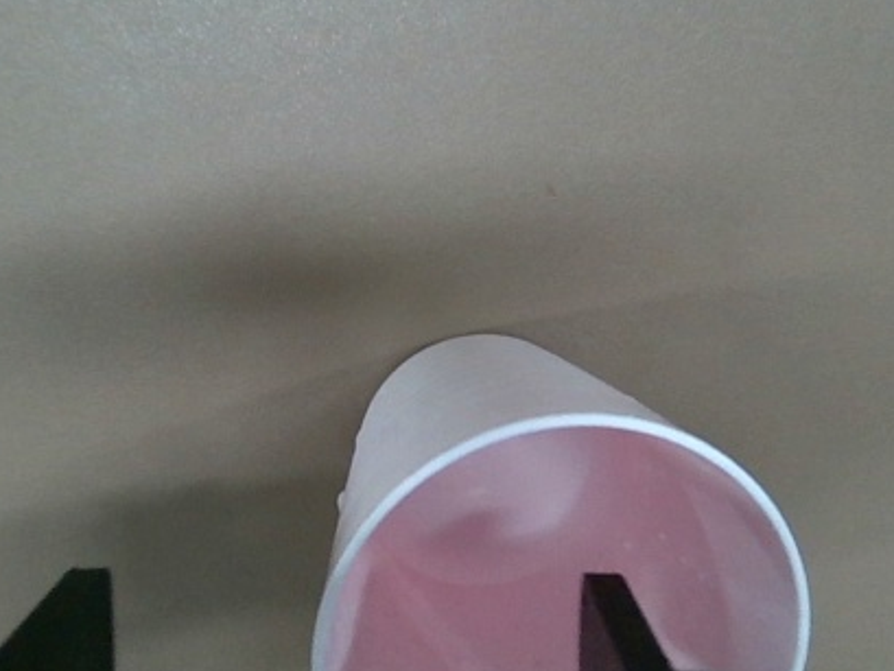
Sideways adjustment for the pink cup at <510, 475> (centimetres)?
3.6 centimetres right.

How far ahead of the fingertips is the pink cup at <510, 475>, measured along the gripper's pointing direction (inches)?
Roughly 1.5 inches.

